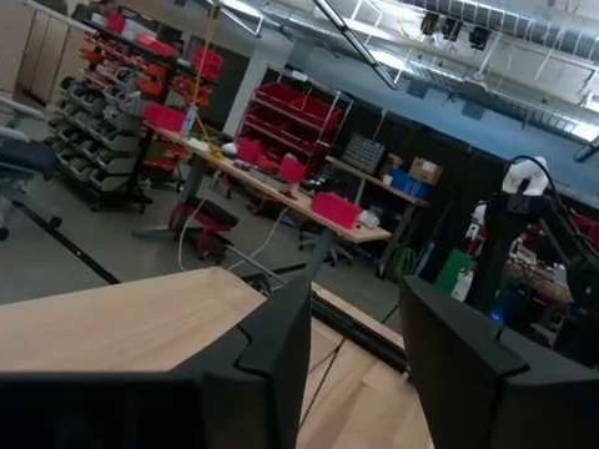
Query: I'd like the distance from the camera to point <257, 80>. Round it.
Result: 5.1 meters
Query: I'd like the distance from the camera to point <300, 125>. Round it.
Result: 4.8 meters
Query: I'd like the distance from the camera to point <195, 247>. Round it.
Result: 3.2 meters
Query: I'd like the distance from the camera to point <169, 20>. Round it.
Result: 4.8 meters
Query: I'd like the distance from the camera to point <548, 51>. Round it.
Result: 3.4 meters
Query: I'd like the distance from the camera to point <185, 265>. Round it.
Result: 2.8 meters
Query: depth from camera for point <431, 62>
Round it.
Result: 4.3 meters
